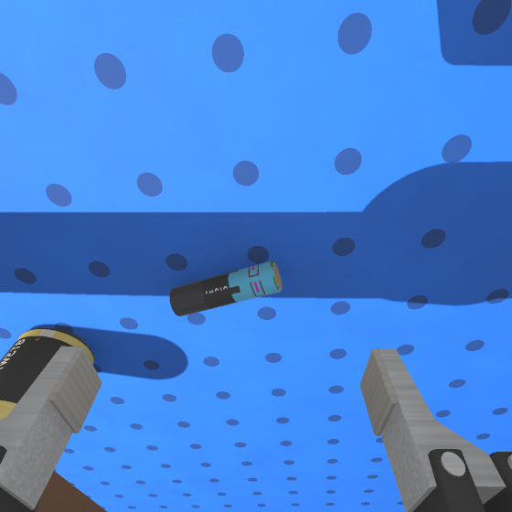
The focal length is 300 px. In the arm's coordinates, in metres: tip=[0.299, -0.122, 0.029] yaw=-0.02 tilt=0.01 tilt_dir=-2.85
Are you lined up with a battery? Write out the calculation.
Battery: pixel (226, 289)
Where the gripper would land: (242, 235)
Error right in the picture ≈ -0.009 m
Error up in the picture ≈ -0.026 m
Picture right, in the arm's axes = (cos(yaw), sin(yaw)) = (cos(-0.02), sin(-0.02)) = (1.000, -0.020)
Picture up, in the arm's axes = (-sin(yaw), cos(yaw)) = (0.020, 1.000)
Move = error right * picture right + error up * picture up = -0.009 * (1.000, -0.020) + (-0.026) * (0.020, 1.000) = (-0.010, -0.026) m
Goal = tip + move = (0.299, -0.122) + (-0.010, -0.026) = (0.289, -0.148) m
Distance to move = sqrt((-0.010)^2 + (-0.026)^2) = 0.028 m
Lined up (within 0.02 m)? 0.028 >= 0.02, so no
